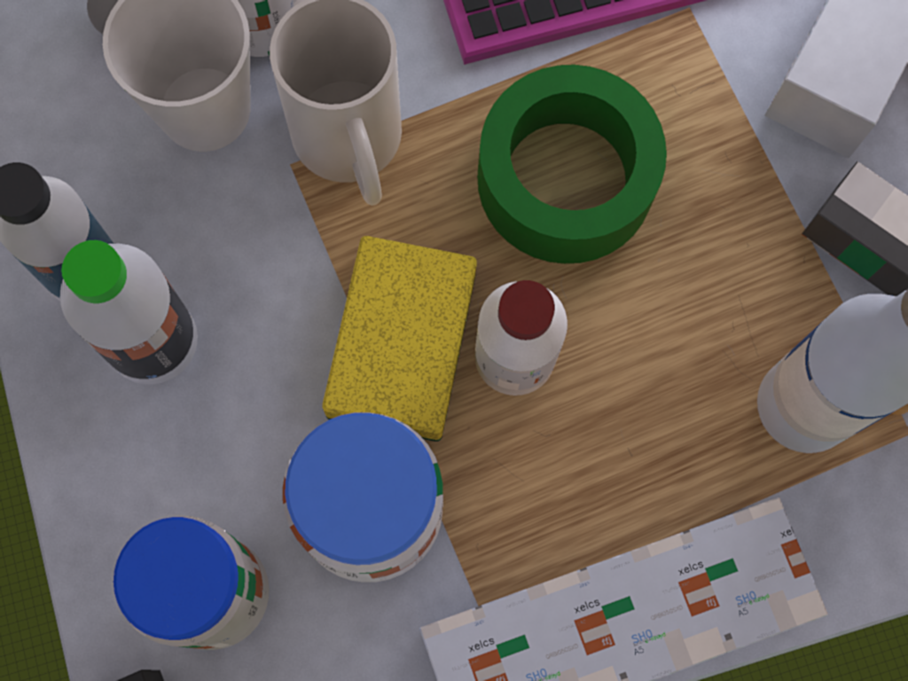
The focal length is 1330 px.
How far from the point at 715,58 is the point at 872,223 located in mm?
156

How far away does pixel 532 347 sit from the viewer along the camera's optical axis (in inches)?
28.44

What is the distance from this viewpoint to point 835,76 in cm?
80.4

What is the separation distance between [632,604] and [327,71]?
0.378 metres

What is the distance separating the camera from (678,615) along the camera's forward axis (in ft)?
2.331

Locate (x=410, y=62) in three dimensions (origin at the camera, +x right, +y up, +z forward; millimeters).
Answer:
(-29, 181, 862)

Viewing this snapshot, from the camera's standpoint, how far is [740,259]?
0.831 metres

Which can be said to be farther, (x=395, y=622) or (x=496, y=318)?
(x=395, y=622)

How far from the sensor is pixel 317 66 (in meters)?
0.823

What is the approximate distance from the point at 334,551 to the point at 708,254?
0.311m

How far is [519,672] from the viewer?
0.702 m

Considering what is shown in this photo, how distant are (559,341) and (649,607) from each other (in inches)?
5.97

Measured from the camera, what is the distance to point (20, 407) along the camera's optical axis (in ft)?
2.634

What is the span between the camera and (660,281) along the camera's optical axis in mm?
827

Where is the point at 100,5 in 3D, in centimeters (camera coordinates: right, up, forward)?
(-22.1, 20.9, 82.9)

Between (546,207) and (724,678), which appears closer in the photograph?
(546,207)

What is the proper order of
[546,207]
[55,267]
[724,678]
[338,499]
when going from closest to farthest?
[338,499] < [55,267] < [546,207] < [724,678]
